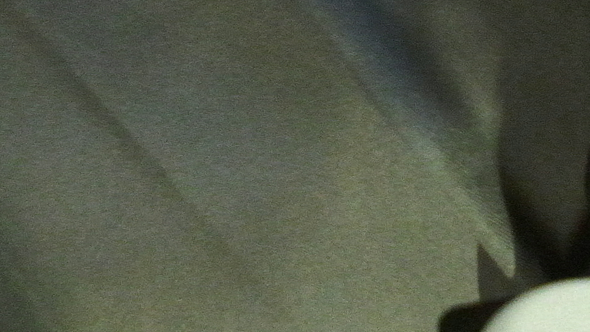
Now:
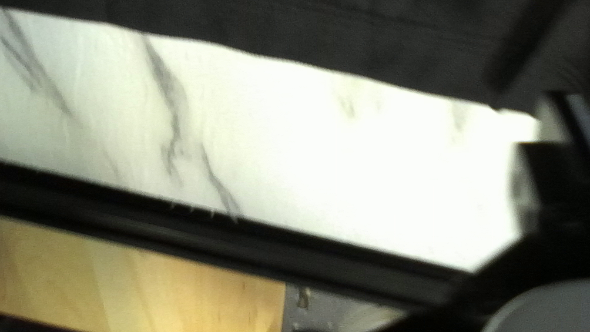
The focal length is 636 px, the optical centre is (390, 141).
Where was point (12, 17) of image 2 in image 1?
out of view
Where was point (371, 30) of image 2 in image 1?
out of view
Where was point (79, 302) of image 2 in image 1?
out of view
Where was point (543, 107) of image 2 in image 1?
on the gripper
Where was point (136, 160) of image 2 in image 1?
out of view
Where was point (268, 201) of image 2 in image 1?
out of view
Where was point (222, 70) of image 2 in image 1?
out of view
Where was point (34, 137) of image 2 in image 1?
out of view
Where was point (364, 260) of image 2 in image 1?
out of view
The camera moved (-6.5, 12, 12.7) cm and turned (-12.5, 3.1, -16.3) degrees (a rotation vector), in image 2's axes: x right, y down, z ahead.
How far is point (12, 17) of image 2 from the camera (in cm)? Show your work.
Match in image 1: out of view, so can't triangulate
Depth by eye ≈ 21.7 cm
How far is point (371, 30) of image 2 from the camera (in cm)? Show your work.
Match in image 1: out of view, so can't triangulate
Depth by eye ≈ 19.5 cm
